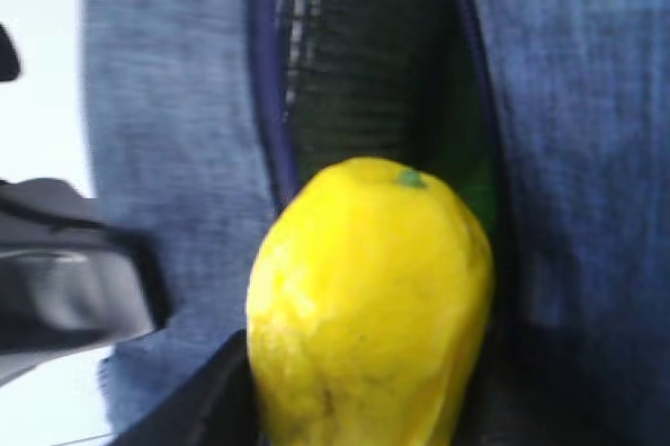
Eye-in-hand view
Question: State the lateral offset of the bumpy oval lemon at (x=366, y=338) with respect to the gripper tips. Use millimeters.
Answer: Right: 1 mm.

Question: From what the wrist cam shows, up or down to be dead-on the bumpy oval lemon at (x=366, y=338)?
A: up
B: down
Answer: A

